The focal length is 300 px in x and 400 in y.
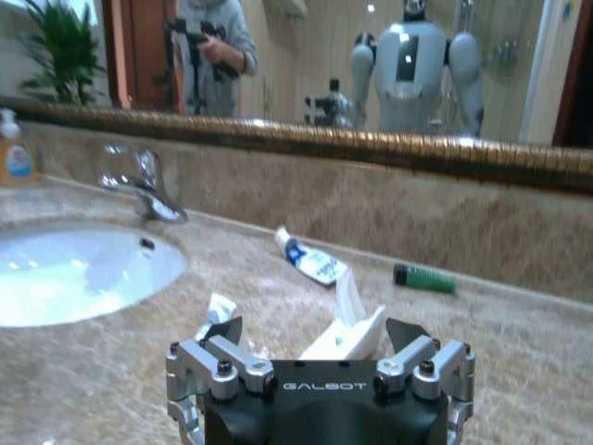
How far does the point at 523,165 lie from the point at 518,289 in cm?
15.7

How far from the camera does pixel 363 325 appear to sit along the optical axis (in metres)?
0.337

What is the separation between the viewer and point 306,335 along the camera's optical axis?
37.1 centimetres

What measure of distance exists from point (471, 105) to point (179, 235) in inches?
45.76

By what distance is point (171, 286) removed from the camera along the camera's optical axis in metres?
0.449

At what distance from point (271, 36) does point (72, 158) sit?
1810 millimetres

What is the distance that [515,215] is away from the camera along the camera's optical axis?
489 millimetres

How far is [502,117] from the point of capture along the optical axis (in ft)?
7.016

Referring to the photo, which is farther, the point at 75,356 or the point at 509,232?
the point at 509,232

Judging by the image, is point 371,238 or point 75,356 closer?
point 75,356

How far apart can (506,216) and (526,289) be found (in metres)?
0.099

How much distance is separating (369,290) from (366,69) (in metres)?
1.073

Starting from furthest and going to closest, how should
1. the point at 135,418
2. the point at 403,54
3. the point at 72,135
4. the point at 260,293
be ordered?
the point at 403,54, the point at 72,135, the point at 260,293, the point at 135,418

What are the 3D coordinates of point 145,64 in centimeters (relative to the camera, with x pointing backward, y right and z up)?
(-213.3, -110.4, 88.2)

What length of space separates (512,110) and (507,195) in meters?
2.068

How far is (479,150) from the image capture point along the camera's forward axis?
1.587 ft

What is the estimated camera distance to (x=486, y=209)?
1.653 ft

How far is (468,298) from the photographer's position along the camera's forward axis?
1.544ft

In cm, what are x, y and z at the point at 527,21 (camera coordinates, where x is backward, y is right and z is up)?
(-199.5, 151.6, 103.7)

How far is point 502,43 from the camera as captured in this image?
2075 mm

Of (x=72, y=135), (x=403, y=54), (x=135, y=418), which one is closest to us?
(x=135, y=418)

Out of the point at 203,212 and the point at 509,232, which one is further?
the point at 203,212

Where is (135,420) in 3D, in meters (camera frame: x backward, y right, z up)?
(-0.256, -0.141, -0.123)
